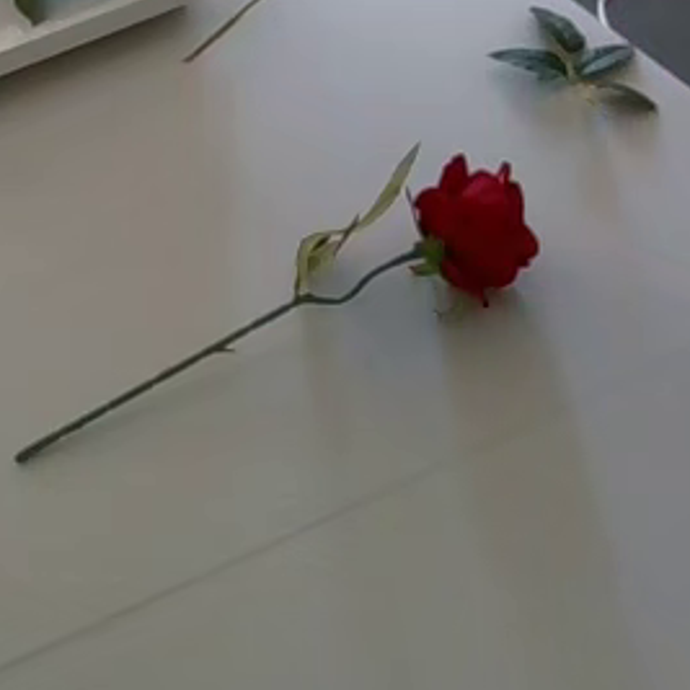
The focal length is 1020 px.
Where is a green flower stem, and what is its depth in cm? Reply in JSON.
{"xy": [404, 259], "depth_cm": 63.9}
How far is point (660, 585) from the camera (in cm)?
49.1
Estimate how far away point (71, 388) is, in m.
0.633
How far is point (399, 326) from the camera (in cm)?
62.6
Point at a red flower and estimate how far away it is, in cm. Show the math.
Position in the image: (469, 231)
Edges: (439, 186), (521, 268)
Apparent span = √((521 - 439)² + (268 - 186)²) = 116 px
True span ≈ 6.8 cm
Depth = focal length × true span / apparent span = 1020 × 6.8 / 116 = 59.8 cm
